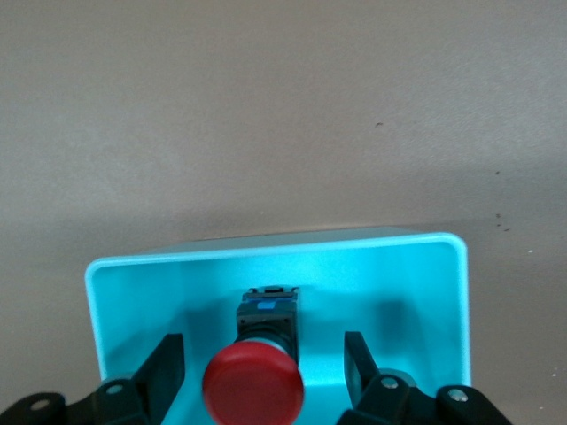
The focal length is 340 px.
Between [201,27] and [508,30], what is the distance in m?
0.16

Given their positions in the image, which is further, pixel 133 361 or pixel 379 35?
pixel 379 35

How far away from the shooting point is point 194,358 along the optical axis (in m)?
0.21

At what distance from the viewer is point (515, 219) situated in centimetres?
18.7

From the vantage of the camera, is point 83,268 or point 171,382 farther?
point 83,268

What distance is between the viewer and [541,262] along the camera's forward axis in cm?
18.8

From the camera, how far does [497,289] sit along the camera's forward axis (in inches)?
7.53

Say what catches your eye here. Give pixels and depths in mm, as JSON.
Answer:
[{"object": "red button", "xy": [252, 387], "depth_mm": 121}, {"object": "light-blue bin", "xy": [416, 293], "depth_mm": 171}]

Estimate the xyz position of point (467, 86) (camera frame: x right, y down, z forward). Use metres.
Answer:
(0.096, -0.069, 0.181)

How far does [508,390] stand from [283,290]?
143mm

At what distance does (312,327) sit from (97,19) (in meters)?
0.21

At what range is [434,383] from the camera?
0.15m

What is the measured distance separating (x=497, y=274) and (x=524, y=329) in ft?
0.12

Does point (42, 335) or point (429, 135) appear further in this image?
point (42, 335)

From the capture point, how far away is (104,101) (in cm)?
19.6

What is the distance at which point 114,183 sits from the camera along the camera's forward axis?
7.88 inches

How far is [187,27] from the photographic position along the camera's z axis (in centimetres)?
18.8

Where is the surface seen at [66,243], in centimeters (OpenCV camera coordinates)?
(-13.3, 1.7, 20.6)
